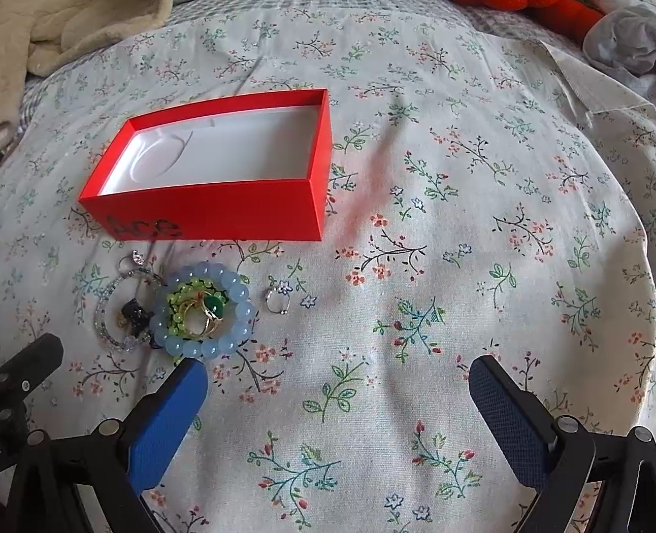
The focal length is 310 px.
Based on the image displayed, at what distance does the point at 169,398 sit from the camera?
0.258ft

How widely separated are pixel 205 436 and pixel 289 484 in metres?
0.052

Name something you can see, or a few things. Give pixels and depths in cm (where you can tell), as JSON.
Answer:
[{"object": "box", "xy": [217, 171], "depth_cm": 19.3}, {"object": "small ring", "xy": [277, 301]}]

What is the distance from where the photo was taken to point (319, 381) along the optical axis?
6.37 inches

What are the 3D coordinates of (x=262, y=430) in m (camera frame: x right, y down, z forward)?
(-0.035, 0.085, 0.145)

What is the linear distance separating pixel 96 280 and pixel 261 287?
14.5 centimetres

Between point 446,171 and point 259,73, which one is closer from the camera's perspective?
point 446,171

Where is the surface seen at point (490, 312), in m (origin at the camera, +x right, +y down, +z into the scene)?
(0.103, 0.029, 0.178)

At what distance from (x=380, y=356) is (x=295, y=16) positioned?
0.462m

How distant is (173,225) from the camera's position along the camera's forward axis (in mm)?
195

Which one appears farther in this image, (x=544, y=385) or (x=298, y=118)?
(x=298, y=118)

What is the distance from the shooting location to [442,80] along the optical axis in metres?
0.324

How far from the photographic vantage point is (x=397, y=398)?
0.511 feet

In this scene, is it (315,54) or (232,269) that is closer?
(232,269)

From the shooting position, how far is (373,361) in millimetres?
168

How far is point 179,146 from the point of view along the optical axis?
0.214 meters

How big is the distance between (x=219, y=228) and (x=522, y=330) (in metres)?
0.208

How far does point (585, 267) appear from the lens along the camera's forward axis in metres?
0.184
